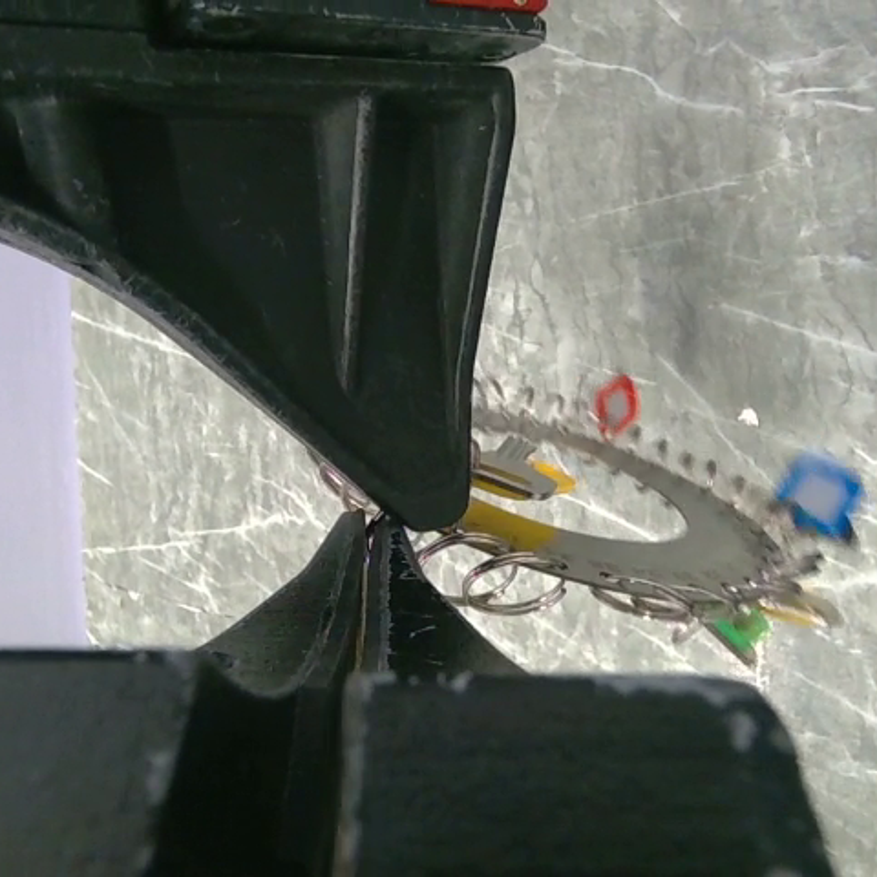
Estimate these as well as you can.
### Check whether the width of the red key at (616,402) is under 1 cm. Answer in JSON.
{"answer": false}

